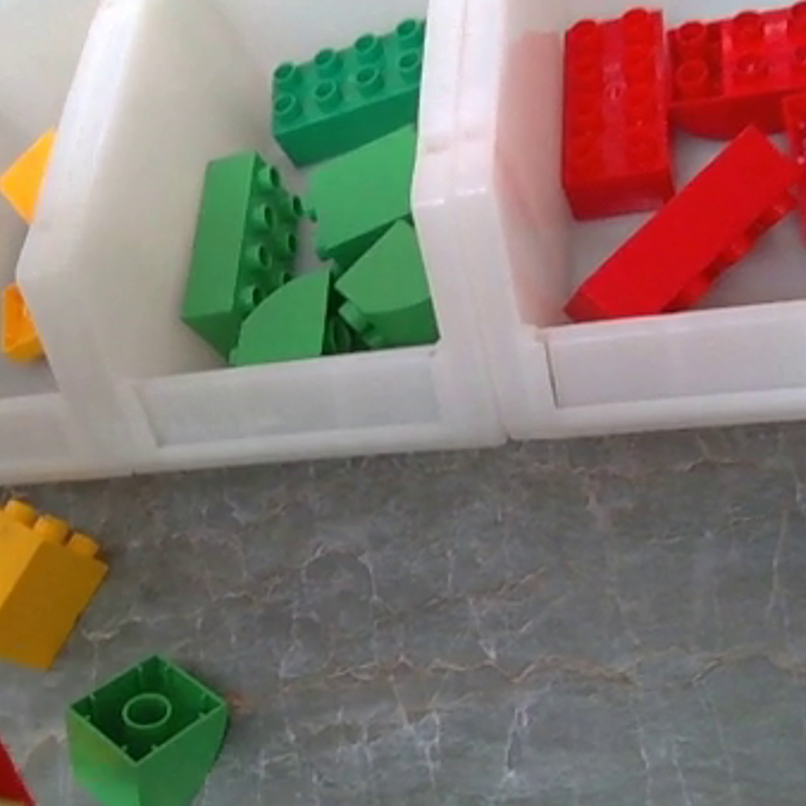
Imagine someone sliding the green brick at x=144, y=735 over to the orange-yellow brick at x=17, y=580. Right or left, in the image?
left
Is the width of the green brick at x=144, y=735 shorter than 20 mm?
no
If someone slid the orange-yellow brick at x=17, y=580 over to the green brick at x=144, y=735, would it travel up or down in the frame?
down
